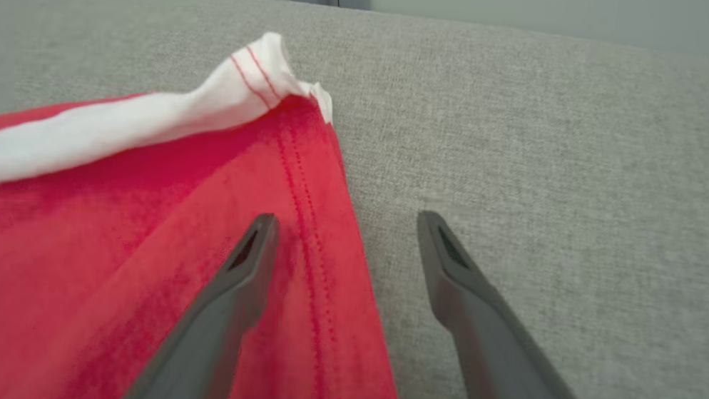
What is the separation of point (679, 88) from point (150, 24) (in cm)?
26.1

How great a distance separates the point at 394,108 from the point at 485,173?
0.047m

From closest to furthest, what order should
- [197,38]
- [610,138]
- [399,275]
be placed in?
[399,275] → [610,138] → [197,38]

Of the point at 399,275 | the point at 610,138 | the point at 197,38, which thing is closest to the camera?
the point at 399,275

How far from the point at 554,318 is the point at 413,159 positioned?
7.2 centimetres

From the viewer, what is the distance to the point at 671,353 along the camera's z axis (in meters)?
0.113

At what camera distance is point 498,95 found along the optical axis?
0.159m

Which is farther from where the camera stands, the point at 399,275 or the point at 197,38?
the point at 197,38

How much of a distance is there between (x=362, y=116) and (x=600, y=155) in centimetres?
9.7

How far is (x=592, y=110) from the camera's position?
0.157m

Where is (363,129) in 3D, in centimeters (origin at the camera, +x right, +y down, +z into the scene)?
(0.3, -2.9, 14.7)

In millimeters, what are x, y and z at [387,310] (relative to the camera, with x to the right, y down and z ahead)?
(10, 36, 115)

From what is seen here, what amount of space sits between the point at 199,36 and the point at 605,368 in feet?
0.701

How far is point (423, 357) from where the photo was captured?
109mm

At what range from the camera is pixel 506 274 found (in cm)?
12.2

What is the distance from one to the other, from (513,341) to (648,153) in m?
0.126

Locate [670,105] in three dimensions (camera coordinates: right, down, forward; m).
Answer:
(0.141, -0.042, 0.161)

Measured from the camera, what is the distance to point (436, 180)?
0.451 ft

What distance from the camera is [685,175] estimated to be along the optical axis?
0.143 m

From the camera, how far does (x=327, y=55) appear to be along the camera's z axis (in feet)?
0.548

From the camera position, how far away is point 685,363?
0.368ft

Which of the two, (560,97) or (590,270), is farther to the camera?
(560,97)
